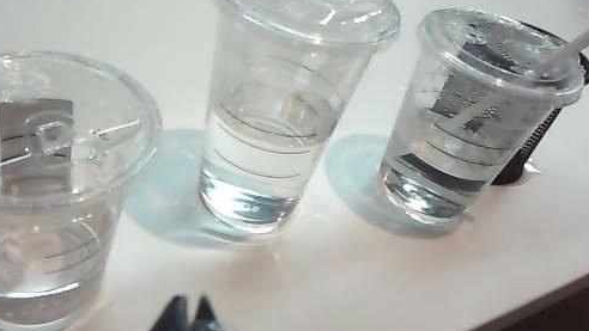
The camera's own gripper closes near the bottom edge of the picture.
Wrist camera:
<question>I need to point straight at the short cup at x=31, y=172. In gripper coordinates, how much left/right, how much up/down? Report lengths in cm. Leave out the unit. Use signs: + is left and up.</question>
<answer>[7.3, -4.6]</answer>
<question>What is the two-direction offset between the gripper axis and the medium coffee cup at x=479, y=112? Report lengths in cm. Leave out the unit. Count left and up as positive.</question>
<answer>[-13.8, -7.3]</answer>
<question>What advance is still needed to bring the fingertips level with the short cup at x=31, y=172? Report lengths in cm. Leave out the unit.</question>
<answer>10.4</answer>
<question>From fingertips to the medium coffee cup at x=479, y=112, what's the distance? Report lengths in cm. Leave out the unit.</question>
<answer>25.2</answer>
